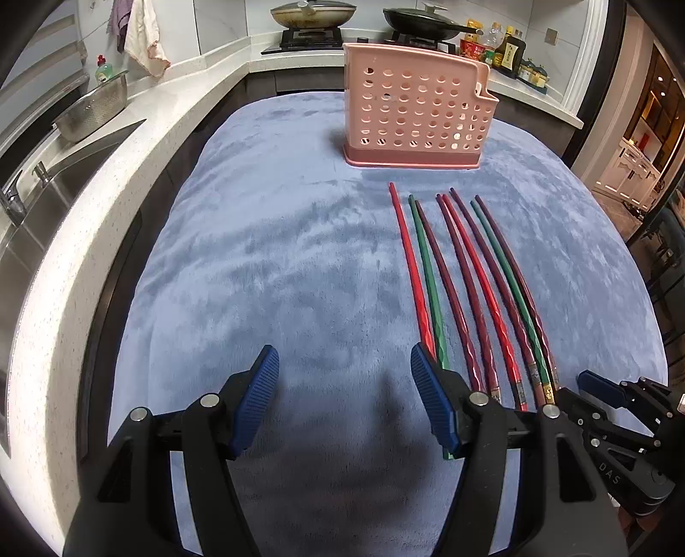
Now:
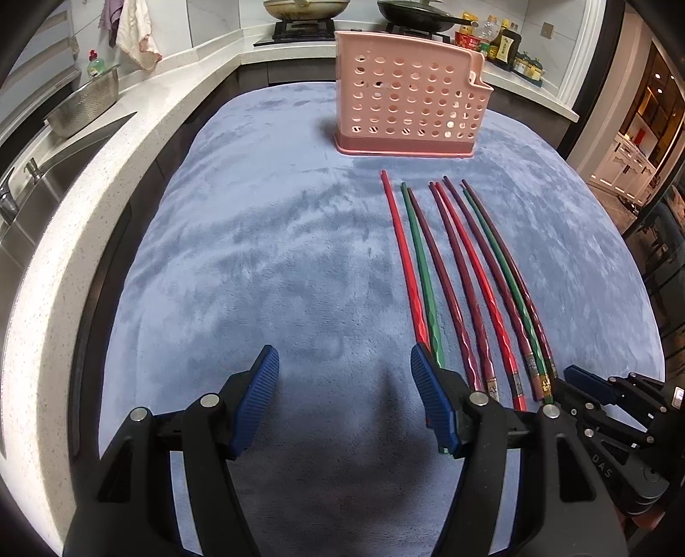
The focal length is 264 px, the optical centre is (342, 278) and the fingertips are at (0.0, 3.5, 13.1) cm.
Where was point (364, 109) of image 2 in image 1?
[372, 121]
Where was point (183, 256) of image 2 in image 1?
[194, 266]
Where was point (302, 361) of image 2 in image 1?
[311, 370]
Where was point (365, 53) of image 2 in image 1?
[373, 66]
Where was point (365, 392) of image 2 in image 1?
[374, 401]
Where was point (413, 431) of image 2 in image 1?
[419, 439]
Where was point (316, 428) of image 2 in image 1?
[323, 435]
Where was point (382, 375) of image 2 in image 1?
[390, 384]
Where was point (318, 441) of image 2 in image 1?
[325, 448]
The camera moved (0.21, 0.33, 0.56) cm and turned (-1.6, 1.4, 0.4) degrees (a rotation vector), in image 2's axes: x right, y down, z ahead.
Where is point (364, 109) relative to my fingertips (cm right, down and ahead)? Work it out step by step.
In image 1: (372, 121)
Lens distortion: too large to triangulate
Estimated depth ≈ 23.7 cm
Right of the camera ≈ 2.2 cm
Down from the camera ≈ -17.8 cm
Offset = (right, down, depth) - fingertips = (2.2, -17.8, 23.7) - (0.0, 3.5, 13.1) = (2.2, -21.3, 10.6) cm
Would the fingertips close on that exact spot? no
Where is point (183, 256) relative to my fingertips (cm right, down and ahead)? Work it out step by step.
In image 1: (194, 266)
Lens distortion: too large to triangulate
Estimated depth ≈ 19.8 cm
Right of the camera ≈ -13.8 cm
Down from the camera ≈ -1.8 cm
Offset = (right, down, depth) - fingertips = (-13.8, -1.8, 19.8) - (0.0, 3.5, 13.1) = (-13.8, -5.3, 6.7) cm
Would the fingertips close on that exact spot? no
